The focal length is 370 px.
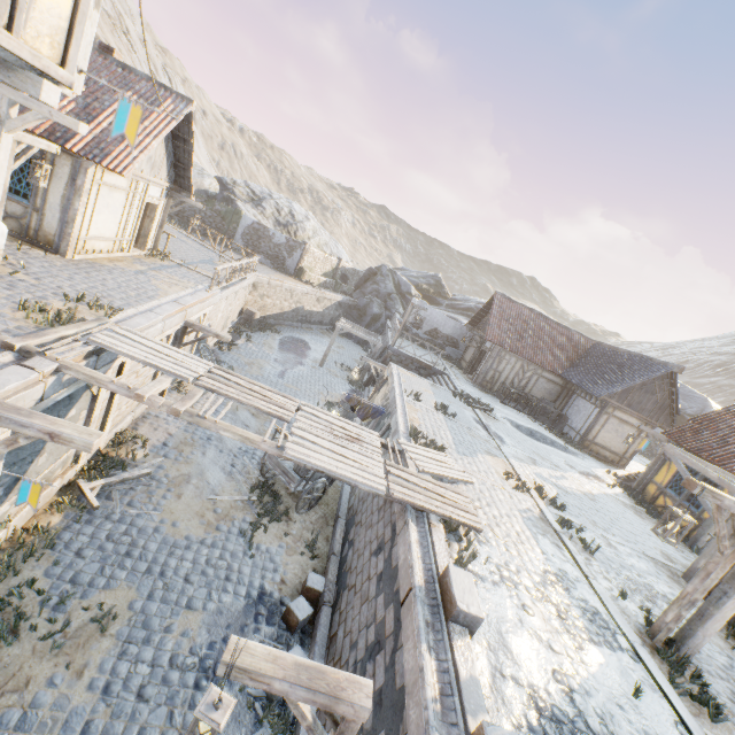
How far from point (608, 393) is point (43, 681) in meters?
22.2

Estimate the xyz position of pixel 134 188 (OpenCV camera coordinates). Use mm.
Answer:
(-8286, -6363, 13094)

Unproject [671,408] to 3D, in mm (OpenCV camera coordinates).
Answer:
(16118, 2163, 19500)

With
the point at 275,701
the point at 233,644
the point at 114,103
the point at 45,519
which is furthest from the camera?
the point at 114,103

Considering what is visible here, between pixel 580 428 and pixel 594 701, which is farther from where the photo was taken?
pixel 580 428

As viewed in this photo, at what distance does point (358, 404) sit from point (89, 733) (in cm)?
881

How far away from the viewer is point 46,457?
6.95m

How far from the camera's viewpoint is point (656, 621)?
680 cm

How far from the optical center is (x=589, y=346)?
83.0 ft

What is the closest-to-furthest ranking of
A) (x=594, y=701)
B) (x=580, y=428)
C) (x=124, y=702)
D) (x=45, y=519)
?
1. (x=594, y=701)
2. (x=124, y=702)
3. (x=45, y=519)
4. (x=580, y=428)

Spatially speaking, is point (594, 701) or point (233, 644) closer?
point (233, 644)

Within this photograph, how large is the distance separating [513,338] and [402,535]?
19.9 metres

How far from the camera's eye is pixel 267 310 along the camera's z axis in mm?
26922

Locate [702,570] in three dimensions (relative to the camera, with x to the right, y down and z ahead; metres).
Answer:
(5.90, 3.57, 6.48)

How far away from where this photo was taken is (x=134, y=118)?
4289 millimetres

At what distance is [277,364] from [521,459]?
13.4 meters

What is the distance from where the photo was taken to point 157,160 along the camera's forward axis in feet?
44.5

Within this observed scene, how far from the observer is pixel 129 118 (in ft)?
14.1

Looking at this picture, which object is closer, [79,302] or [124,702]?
[124,702]

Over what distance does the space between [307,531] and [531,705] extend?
6.72 meters

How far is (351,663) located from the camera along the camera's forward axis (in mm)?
5906

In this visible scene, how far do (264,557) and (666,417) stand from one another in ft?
70.8

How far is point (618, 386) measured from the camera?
19156mm
